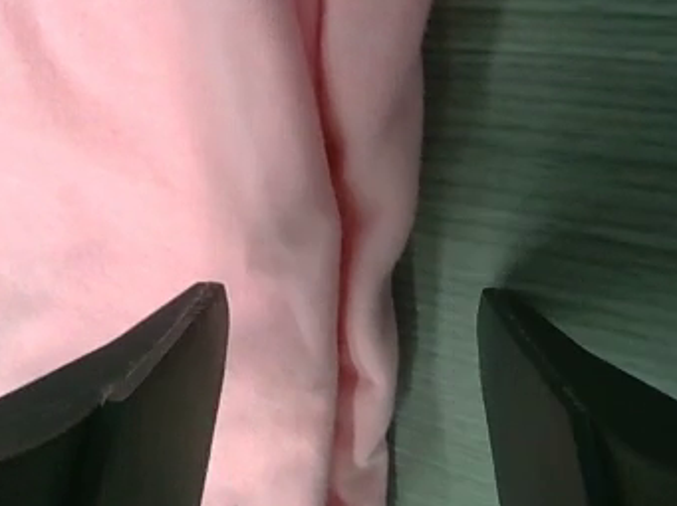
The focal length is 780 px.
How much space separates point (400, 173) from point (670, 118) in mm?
46

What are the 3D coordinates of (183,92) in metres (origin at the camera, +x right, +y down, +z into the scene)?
(-0.027, -0.028, 0.135)

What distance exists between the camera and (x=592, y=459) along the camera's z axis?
0.254 ft

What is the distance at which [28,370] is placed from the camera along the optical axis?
0.688ft

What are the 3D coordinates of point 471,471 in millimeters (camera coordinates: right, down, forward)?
(30, 49, 178)

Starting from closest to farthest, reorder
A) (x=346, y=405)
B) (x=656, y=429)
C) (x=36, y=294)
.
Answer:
1. (x=656, y=429)
2. (x=346, y=405)
3. (x=36, y=294)

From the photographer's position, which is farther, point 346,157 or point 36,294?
point 36,294

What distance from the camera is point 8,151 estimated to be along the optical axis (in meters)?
0.173

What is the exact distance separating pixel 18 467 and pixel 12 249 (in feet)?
0.460

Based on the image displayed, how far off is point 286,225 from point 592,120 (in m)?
0.054

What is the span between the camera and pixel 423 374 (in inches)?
6.77

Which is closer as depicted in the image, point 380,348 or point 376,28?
point 376,28

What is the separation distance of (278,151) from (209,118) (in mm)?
16

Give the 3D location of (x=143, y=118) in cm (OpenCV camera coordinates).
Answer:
(-3.7, -2.6, 14.8)

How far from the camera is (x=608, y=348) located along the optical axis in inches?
5.56

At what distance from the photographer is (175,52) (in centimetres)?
13.1

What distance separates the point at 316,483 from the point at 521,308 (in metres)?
0.067

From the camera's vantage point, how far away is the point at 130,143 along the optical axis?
0.505 feet

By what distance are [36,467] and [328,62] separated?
0.259 feet

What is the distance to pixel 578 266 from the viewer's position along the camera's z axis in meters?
0.137

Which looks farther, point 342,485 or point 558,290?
point 342,485

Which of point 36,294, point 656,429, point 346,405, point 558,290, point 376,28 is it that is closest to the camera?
point 656,429

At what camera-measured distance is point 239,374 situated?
0.165m
